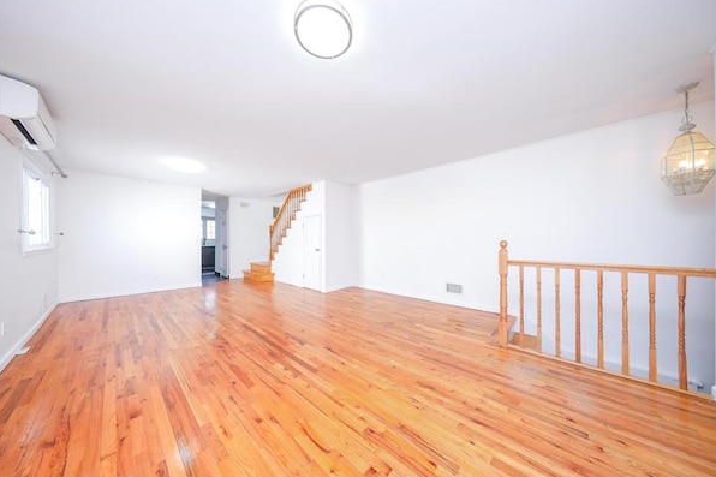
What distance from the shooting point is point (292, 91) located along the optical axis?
2.24 meters

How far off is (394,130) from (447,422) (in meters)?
2.93

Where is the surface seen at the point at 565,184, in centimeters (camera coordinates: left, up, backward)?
(-277, 72, -331)

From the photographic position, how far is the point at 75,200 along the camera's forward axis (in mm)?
4778

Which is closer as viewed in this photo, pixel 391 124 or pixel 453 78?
pixel 453 78

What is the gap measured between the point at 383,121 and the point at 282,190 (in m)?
4.41

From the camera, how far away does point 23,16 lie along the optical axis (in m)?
1.48

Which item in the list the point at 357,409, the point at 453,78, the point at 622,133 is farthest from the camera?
the point at 622,133

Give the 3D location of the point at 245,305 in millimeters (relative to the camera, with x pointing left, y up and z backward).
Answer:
(1995, -1206, -4426)

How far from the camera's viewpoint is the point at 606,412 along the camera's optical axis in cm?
168

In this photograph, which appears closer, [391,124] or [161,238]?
[391,124]

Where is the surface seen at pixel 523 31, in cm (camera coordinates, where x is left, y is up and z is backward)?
(-107, 133, -162)

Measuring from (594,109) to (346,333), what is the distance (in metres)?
3.71

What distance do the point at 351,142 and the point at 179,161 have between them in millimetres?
2863

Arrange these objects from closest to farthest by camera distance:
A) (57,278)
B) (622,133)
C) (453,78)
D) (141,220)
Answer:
(453,78), (622,133), (57,278), (141,220)

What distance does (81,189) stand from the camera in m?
4.82

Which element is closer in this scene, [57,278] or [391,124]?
[391,124]

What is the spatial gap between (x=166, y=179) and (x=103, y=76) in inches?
157

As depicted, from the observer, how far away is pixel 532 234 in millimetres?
3601

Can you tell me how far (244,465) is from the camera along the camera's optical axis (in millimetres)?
1287

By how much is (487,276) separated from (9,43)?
5342 mm

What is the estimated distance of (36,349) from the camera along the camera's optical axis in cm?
267

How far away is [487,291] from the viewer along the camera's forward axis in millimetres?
3999
